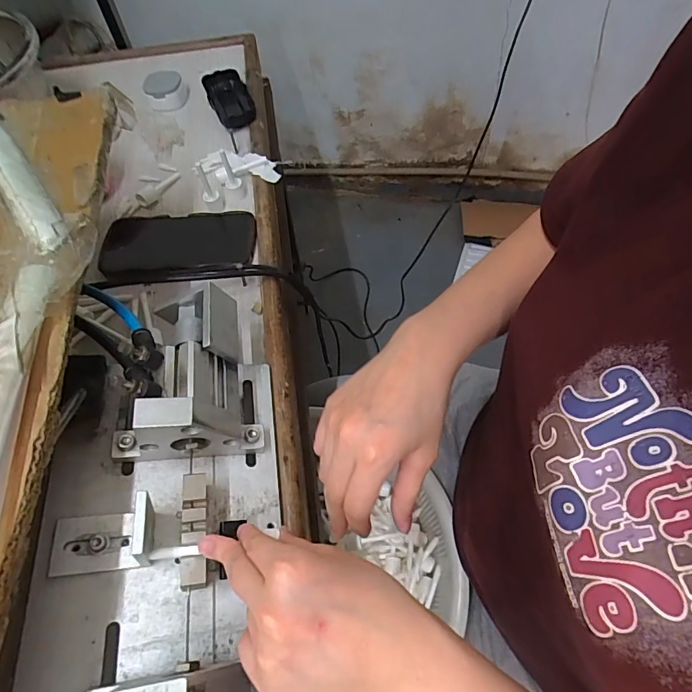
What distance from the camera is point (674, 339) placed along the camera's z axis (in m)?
0.20

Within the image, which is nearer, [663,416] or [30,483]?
[663,416]

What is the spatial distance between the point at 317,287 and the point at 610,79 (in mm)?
870

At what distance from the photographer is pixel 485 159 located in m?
1.41

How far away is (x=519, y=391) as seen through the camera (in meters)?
0.28

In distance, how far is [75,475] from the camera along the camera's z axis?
326 mm

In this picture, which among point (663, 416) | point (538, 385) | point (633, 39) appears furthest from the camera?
point (633, 39)

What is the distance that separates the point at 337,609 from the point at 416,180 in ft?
5.04

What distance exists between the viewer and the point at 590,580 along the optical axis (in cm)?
21.2

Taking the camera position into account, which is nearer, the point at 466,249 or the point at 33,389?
the point at 33,389

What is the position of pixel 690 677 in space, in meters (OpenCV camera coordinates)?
(0.126, 0.121, 0.165)

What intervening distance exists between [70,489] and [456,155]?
1450 mm

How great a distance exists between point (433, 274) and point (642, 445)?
1.27 metres

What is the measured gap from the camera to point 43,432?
0.848 feet

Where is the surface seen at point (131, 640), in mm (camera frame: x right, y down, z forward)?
(-135, 185, 284)

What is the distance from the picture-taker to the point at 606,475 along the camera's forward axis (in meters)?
0.22

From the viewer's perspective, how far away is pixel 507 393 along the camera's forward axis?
11.71 inches

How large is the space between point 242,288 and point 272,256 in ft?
0.17

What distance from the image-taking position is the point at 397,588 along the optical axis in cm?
24.0

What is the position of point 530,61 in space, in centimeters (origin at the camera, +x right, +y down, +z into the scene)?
(44.6, -68.9, 109.1)

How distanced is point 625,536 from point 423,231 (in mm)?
1464

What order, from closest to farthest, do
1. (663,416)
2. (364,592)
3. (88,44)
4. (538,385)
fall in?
1. (663,416)
2. (364,592)
3. (538,385)
4. (88,44)

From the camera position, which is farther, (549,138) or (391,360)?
(549,138)
